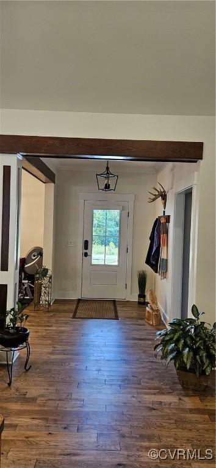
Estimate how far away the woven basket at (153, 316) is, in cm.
486.3
